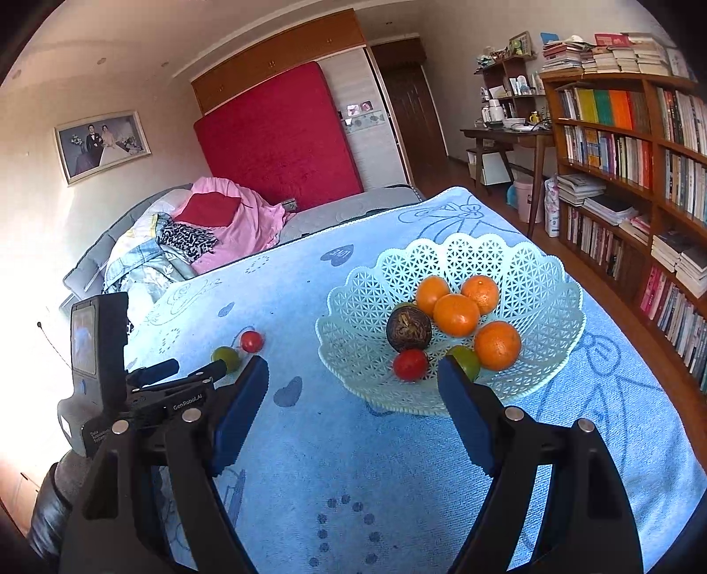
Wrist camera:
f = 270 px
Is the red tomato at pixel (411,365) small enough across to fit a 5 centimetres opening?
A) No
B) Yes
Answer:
B)
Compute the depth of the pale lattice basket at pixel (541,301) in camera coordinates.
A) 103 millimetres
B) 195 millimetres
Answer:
B)
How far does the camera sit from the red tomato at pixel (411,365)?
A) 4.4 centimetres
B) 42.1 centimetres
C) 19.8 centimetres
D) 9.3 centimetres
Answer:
C)
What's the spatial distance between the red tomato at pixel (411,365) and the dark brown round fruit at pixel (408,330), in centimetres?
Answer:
3.0 centimetres
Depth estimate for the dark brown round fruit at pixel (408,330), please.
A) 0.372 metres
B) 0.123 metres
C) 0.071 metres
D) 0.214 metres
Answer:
D)
